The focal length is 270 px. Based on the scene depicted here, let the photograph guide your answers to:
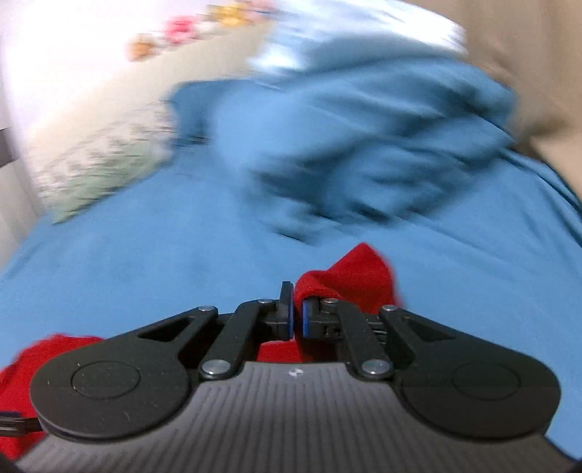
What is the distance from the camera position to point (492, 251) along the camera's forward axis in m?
0.256

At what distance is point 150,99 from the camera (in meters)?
1.229

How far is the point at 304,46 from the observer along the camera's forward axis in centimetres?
34.7

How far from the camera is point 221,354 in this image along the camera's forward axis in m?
0.064

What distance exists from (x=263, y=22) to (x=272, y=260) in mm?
1605

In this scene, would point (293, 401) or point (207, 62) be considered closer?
point (293, 401)

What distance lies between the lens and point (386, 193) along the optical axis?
0.343 m

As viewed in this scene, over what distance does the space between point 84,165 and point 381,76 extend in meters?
1.646

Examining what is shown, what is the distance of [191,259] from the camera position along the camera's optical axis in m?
0.387

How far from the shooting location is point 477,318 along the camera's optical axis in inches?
7.86

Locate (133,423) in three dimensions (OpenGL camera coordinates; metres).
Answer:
(-0.031, -0.036, -0.035)

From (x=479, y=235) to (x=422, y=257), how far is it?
9.2 cm

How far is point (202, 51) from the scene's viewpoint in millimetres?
1220

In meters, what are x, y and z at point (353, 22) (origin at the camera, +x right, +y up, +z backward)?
(0.089, 0.316, -0.309)

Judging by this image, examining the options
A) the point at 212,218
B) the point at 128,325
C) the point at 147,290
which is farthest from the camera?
the point at 212,218

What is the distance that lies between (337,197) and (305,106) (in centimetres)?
13.0

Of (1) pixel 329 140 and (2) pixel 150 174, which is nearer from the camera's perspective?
(1) pixel 329 140

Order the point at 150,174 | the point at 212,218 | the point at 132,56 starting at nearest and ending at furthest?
1. the point at 212,218
2. the point at 150,174
3. the point at 132,56

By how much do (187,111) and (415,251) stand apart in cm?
130.7

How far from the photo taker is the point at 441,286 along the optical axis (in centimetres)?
24.2

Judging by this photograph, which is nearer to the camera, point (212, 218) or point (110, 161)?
point (212, 218)

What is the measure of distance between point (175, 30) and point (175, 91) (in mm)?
443

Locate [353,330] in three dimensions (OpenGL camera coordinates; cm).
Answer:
(1.8, -3.0, -7.8)
